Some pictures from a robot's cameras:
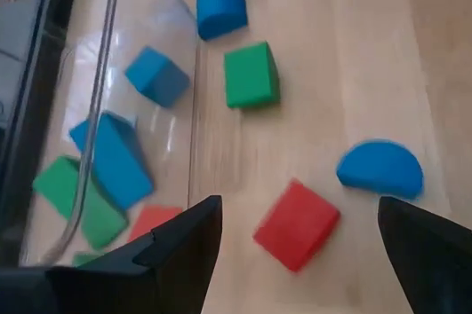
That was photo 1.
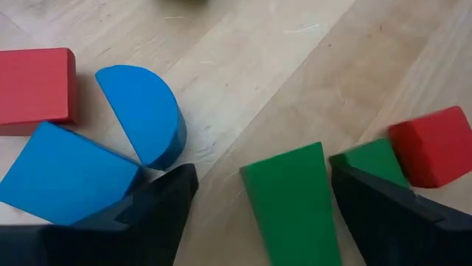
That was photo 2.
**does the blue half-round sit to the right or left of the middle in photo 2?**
left

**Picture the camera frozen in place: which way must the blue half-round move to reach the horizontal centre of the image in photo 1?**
left

